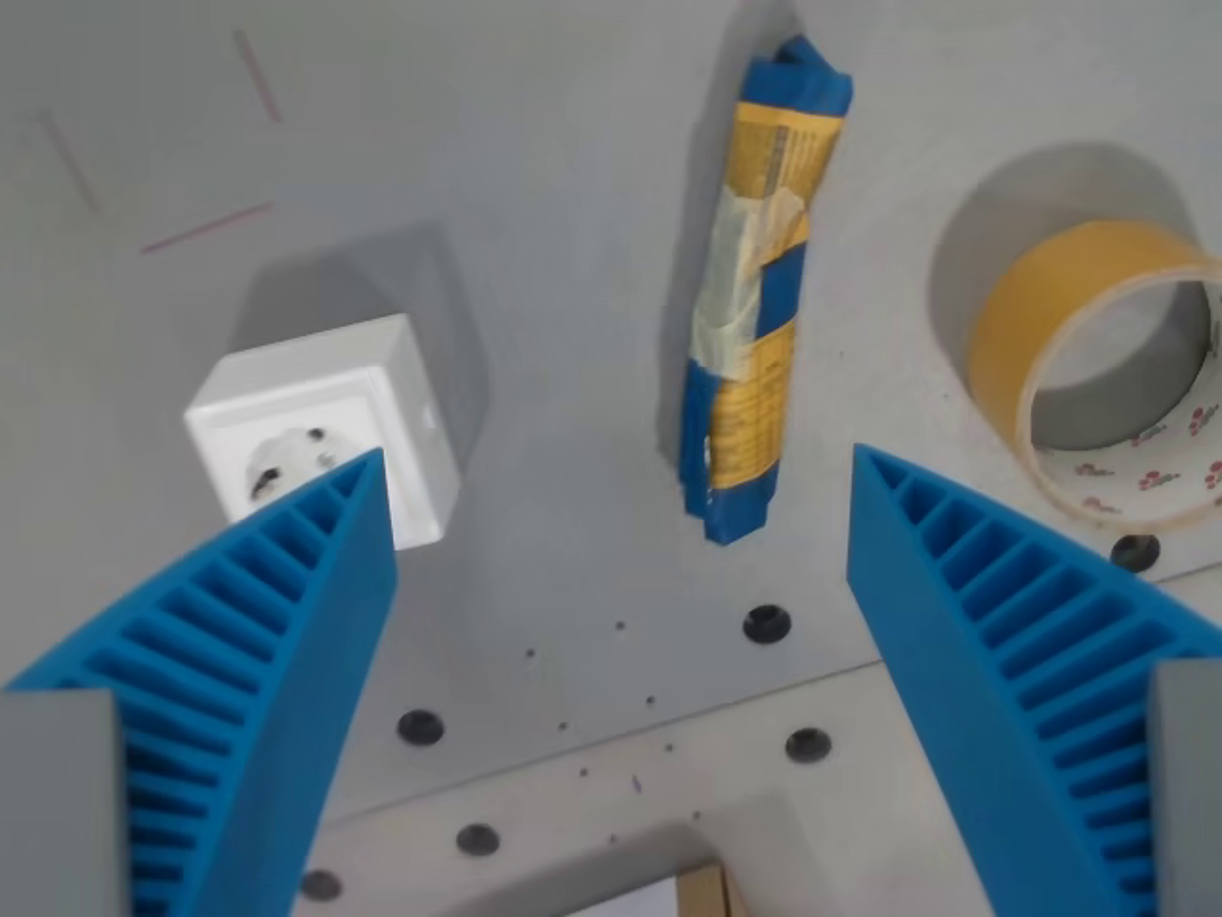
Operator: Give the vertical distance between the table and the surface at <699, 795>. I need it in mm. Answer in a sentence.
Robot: Measured up from the table, the surface at <699, 795> is at 0mm.
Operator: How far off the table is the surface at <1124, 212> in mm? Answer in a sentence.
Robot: The surface at <1124, 212> is 0mm above the table.
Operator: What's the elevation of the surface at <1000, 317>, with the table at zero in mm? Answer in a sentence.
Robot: Relative to the table, the height of the surface at <1000, 317> is 15mm.
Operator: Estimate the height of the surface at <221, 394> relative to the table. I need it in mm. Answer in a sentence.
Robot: Relative to the table, the height of the surface at <221, 394> is 37mm.
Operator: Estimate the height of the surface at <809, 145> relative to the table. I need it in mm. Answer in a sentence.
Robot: The surface at <809, 145> is 36mm above the table.
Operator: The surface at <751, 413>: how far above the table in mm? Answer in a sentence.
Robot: The surface at <751, 413> is 33mm above the table.
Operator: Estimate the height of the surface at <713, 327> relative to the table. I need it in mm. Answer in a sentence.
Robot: Measured up from the table, the surface at <713, 327> is at 30mm.
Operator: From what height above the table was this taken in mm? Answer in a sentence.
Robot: The lens's height over the table is 365mm.
